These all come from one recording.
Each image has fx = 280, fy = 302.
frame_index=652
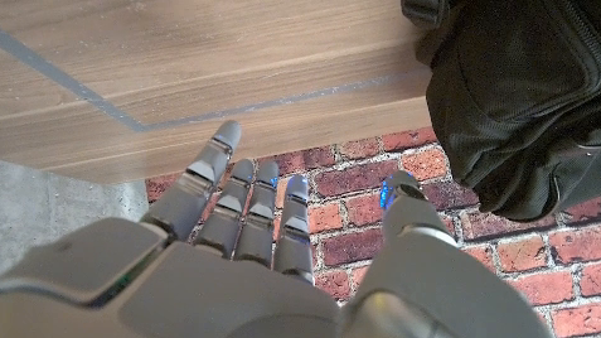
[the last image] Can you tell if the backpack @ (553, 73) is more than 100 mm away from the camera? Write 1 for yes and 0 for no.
1

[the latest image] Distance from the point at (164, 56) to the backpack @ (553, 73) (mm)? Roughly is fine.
288

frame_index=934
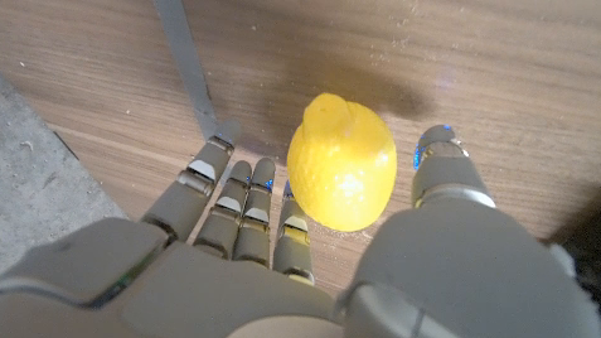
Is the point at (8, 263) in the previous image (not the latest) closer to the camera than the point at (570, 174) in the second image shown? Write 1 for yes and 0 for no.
0

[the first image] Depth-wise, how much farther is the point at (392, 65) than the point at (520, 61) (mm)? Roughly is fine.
157

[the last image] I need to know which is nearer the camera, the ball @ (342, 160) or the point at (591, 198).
ball @ (342, 160)

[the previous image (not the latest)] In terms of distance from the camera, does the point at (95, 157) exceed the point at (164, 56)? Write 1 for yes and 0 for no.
1

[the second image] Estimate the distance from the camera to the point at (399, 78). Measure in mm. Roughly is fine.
145

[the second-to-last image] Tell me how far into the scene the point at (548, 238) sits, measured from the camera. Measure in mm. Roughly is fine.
605

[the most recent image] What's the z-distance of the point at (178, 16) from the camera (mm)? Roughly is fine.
155

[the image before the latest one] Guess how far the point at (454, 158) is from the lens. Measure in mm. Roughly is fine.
300

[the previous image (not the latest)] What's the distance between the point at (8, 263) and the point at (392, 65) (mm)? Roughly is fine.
572

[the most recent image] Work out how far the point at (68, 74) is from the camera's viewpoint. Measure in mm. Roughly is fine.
217

